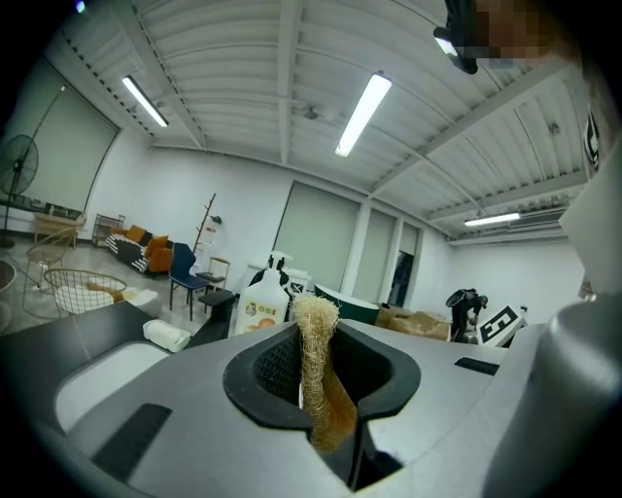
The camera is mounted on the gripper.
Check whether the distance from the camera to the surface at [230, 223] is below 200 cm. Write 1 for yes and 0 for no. 0
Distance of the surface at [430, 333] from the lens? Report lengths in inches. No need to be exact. I'd estimate 64 in.
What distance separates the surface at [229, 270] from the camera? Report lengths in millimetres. The depth is 2540 mm.
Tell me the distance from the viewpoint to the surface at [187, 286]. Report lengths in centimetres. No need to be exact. About 131 cm from the camera.
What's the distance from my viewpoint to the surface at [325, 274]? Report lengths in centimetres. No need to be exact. Its depth is about 305 cm.
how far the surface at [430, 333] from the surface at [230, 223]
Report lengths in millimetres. Best guess: 3823 mm.
